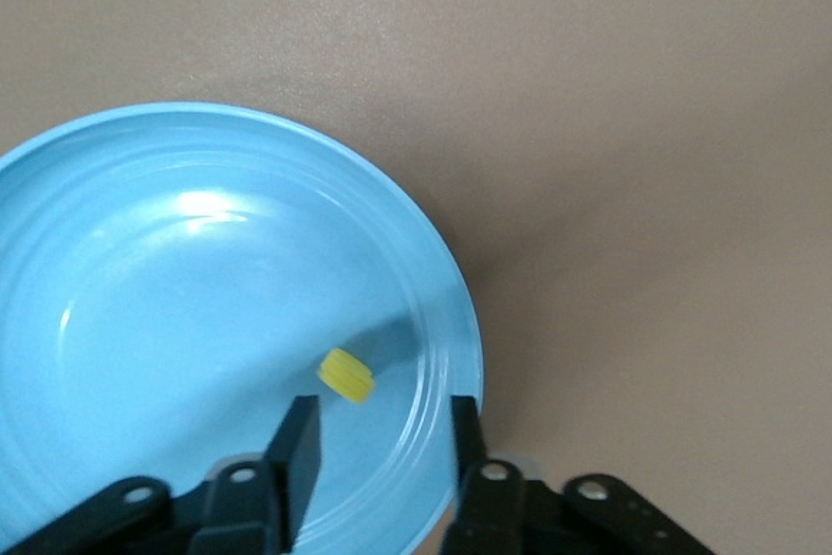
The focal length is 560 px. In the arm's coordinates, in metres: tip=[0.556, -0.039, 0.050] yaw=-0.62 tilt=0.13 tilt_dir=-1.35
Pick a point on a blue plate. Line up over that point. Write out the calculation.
Blue plate: pixel (443, 269)
Where the gripper would land: (378, 356)
Error right in the image ~ 0.023 m
Error up in the image ~ 0.036 m
Image right, in the arm's axes = (cos(yaw), sin(yaw)) = (cos(-0.62), sin(-0.62)) = (0.814, -0.581)
Image up, in the arm's axes = (-sin(yaw), cos(yaw)) = (0.581, 0.814)
Move = error right * image right + error up * image up = 0.023 * (0.814, -0.581) + 0.036 * (0.581, 0.814) = (0.040, 0.016) m
Target = tip + move = (0.556, -0.039) + (0.040, 0.016) = (0.596, -0.023) m
Length of the move = sqrt(0.040**2 + 0.016**2) = 0.043 m
Lined up already (within 0.02 m)? 0.043 >= 0.02, so no
